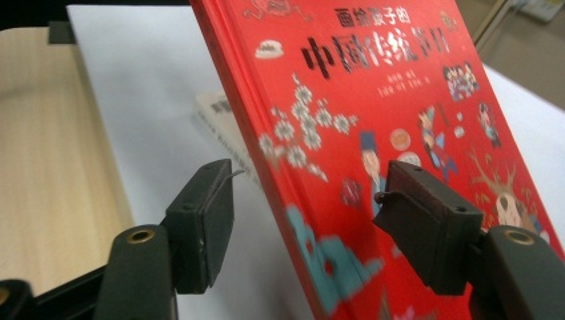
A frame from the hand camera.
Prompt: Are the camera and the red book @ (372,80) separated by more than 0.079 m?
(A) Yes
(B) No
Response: (A)

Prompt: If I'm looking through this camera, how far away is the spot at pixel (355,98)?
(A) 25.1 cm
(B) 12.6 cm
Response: (B)

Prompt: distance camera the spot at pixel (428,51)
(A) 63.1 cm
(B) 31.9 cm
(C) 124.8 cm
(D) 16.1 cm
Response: (D)

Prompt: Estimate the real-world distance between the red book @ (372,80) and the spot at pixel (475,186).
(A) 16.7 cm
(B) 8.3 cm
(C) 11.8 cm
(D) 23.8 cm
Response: (B)

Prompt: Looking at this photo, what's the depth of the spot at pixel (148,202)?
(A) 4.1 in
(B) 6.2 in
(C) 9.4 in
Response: (B)

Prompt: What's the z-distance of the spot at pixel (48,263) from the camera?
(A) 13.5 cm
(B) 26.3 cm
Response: (A)

